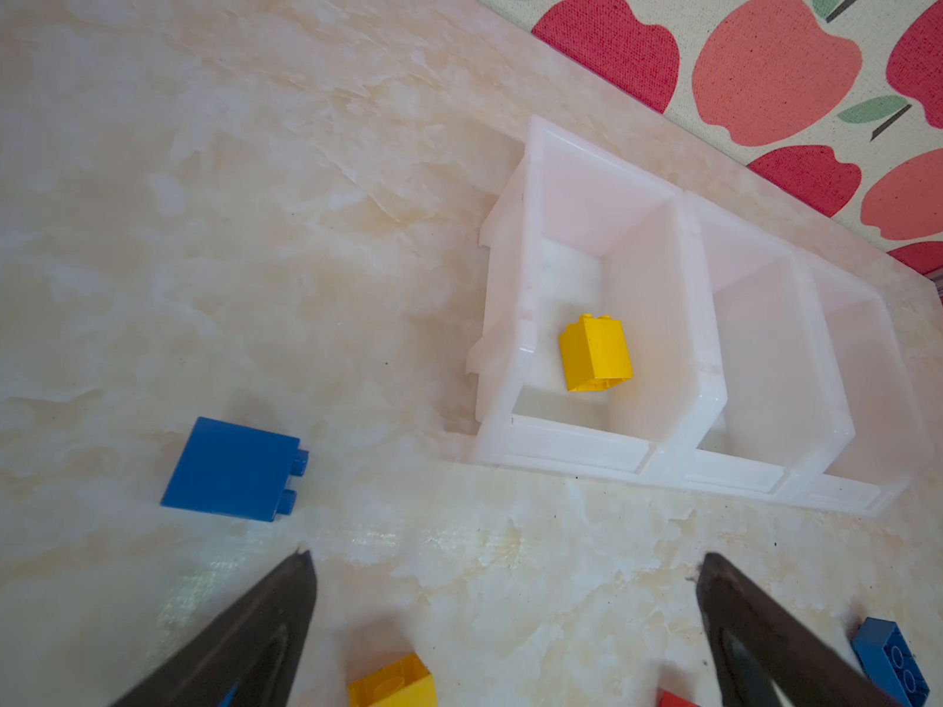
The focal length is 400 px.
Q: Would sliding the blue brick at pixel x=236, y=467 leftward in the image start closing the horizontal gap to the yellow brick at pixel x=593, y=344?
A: no
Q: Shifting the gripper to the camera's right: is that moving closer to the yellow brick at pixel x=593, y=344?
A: yes
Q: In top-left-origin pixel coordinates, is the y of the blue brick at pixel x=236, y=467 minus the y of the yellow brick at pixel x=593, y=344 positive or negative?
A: positive
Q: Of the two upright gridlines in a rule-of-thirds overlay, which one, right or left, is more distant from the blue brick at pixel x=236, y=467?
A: right
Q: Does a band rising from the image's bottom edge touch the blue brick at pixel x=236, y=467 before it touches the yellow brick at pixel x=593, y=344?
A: yes
